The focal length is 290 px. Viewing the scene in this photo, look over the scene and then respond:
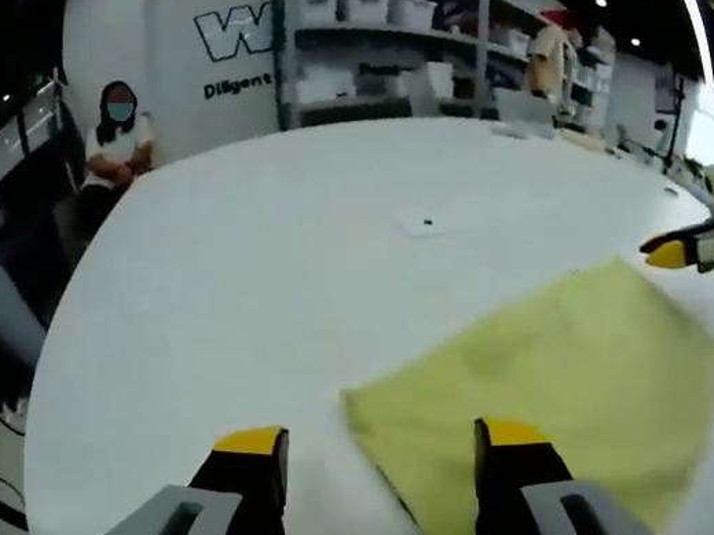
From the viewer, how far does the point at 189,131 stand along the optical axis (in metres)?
1.801

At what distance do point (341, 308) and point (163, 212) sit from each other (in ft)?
1.184

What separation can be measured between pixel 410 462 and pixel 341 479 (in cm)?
3.7

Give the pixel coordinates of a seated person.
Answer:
(114, 134)

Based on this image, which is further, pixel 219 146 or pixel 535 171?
pixel 219 146

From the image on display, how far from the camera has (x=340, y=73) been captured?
5.855ft

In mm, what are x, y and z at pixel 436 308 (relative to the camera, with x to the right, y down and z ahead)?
(59, 30, 211)

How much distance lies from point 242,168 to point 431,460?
0.530 meters

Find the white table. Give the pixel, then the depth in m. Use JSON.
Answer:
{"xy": [273, 278], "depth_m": 0.245}

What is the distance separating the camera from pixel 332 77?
68.97 inches

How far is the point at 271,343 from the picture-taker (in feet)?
0.630

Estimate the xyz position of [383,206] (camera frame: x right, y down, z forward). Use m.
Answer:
(0.030, -0.072, 0.340)

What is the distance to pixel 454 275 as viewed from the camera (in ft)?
0.786

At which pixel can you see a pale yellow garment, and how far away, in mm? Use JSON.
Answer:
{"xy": [555, 374], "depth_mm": 152}

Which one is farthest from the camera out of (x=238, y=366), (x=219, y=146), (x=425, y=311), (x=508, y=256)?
(x=219, y=146)

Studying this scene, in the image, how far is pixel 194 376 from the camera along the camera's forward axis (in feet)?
0.556

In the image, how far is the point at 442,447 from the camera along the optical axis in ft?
0.417

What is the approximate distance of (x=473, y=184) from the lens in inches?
15.75

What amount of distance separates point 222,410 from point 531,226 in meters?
0.362
